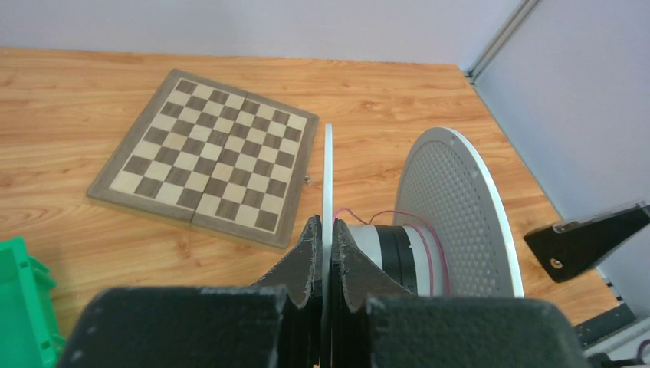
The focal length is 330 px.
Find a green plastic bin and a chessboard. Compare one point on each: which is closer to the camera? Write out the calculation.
Green plastic bin: at (34, 283), depth ≈ 33.8 cm
Chessboard: at (204, 172), depth ≈ 51.6 cm
Depths: 33.8 < 51.6
Answer: green plastic bin
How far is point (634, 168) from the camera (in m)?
0.686
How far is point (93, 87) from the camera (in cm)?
56.8
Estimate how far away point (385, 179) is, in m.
0.652
